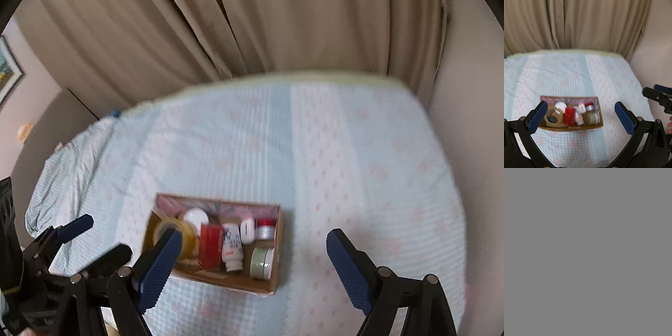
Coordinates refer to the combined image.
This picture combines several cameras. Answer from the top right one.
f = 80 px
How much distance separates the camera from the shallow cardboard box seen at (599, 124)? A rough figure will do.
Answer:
0.36 m
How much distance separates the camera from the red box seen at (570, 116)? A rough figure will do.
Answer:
0.34 m
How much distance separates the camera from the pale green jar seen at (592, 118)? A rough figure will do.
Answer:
0.37 m
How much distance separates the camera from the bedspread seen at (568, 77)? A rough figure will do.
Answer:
0.55 m
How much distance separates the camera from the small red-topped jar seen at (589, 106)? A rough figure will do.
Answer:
0.43 m
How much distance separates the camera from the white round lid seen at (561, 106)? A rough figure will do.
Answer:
0.38 m
